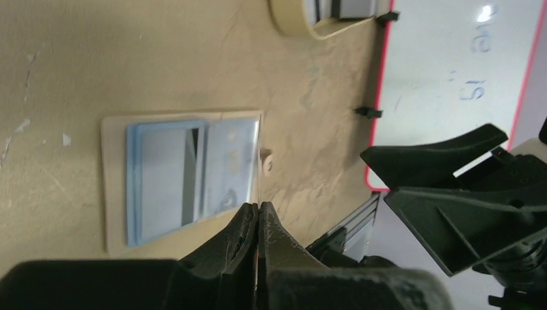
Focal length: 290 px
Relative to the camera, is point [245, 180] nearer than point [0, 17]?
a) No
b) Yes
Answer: a) No
